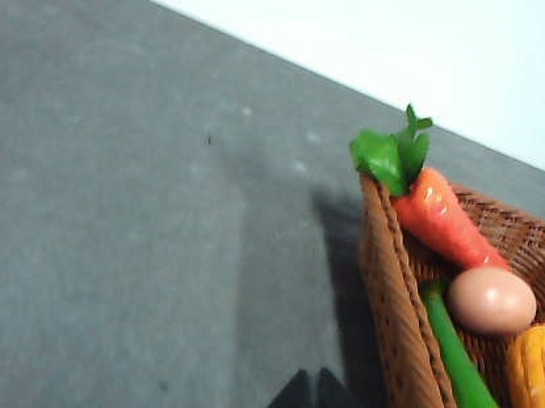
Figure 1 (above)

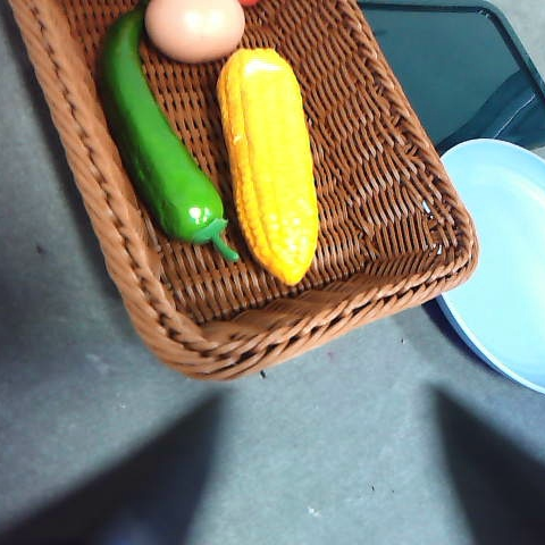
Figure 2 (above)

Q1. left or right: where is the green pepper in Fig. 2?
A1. left

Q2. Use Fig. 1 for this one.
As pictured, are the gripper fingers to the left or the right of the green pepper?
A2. left

